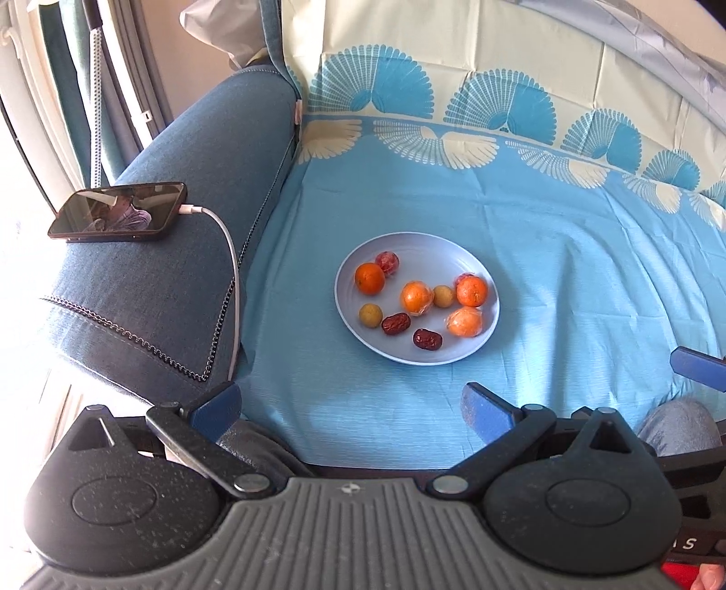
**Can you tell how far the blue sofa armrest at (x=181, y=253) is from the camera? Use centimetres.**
around 28 cm

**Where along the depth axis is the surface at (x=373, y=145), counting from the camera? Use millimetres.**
around 621 mm

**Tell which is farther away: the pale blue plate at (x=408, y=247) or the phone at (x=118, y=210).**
the pale blue plate

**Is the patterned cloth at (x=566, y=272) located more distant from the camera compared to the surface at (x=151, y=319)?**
yep

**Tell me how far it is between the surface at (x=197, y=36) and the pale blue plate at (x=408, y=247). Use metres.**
around 0.61 m

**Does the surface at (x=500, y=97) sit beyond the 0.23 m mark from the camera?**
yep

